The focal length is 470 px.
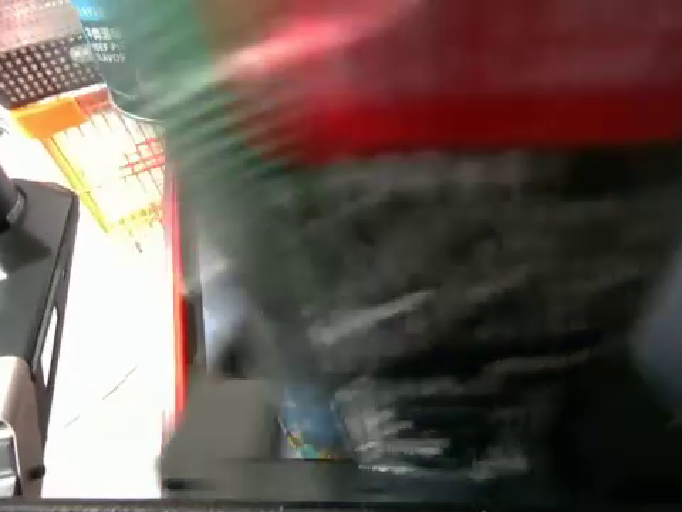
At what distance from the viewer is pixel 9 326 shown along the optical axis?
36.7 centimetres

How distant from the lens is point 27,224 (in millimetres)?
435

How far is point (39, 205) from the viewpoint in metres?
0.45

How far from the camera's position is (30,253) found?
41.7cm

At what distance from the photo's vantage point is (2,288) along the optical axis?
0.39 meters

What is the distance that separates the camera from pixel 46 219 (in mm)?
446

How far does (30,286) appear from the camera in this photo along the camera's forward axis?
1.304ft
